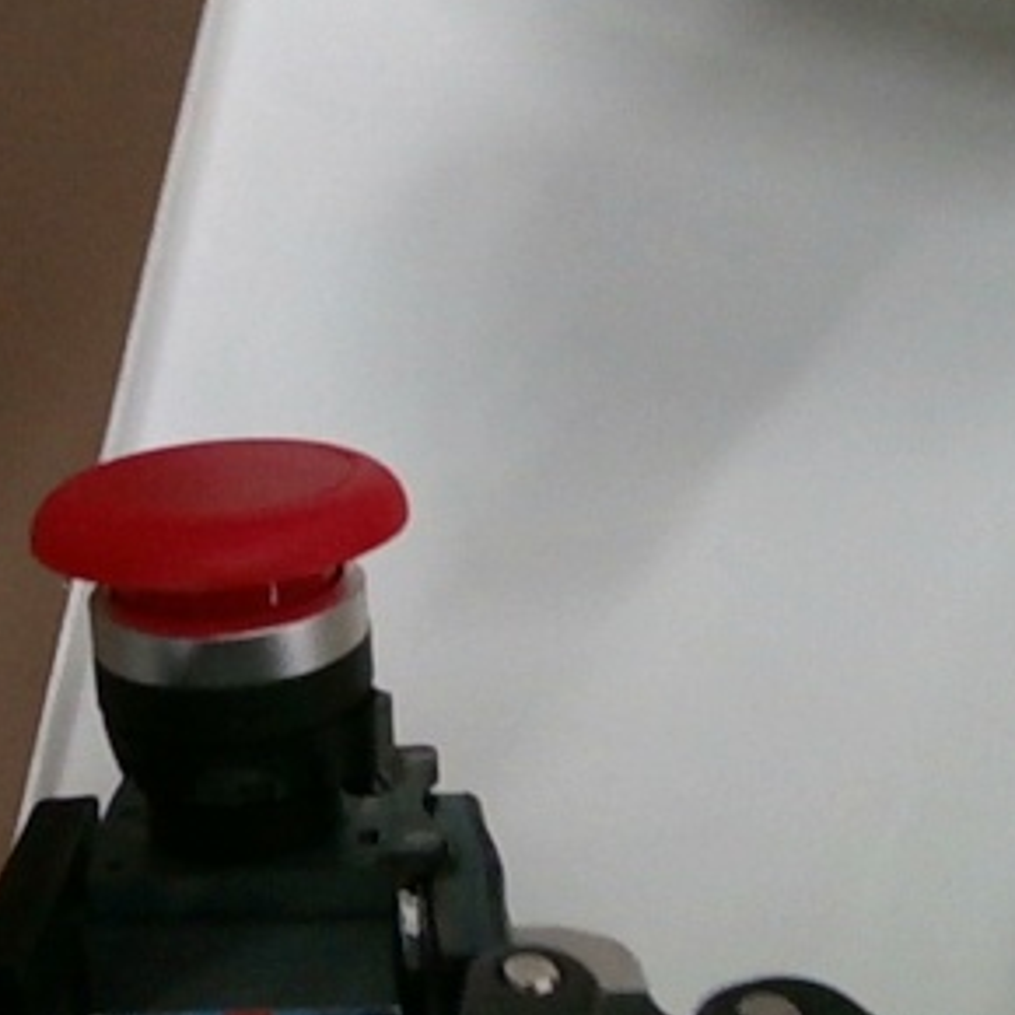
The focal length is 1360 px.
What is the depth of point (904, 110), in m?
0.281
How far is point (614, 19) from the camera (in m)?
0.271
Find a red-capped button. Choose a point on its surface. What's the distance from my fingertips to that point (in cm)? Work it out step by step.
Where the fingertips would meet: at (254, 866), depth: about 16.4 cm
Red-capped button: at (232, 533), depth: about 13.2 cm
Forward = object depth - fingertip depth = 13.2 - 16.4 = -3.2 cm
Right of the fingertips: about 0.0 cm
Down from the fingertips: about -4.4 cm
Distance = sqrt(forward^2 + right^2 + down^2) = sqrt((-3.2)^2 + 0.0^2 + (-4.4)^2) = 5.4 cm
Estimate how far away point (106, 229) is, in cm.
39.0
